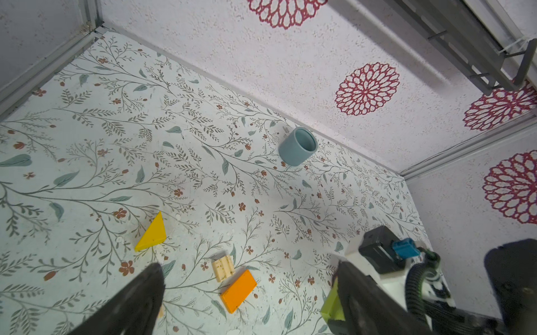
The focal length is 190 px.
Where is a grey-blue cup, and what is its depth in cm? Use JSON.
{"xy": [298, 146], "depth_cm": 45.8}
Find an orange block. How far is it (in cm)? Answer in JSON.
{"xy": [238, 290], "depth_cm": 30.4}
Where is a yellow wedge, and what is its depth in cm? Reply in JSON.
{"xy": [152, 232], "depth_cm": 27.4}
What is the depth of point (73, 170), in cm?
29.1
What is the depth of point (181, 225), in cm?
32.3
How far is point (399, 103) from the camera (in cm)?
59.9
